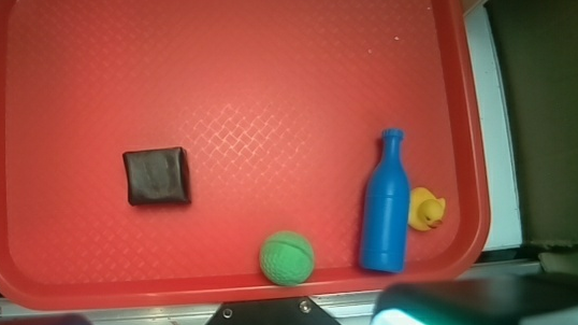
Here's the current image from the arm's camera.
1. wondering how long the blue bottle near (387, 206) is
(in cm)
I'd guess 11.1 cm.
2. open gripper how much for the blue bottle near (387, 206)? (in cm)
Best guess: 3.1 cm.
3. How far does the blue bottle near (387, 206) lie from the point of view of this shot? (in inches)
I'd say 10.4 in.
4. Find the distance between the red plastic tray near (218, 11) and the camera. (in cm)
30.0 cm or so.
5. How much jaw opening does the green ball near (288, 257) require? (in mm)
Just about 40 mm.
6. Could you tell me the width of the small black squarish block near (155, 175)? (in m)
Roughly 0.047 m.
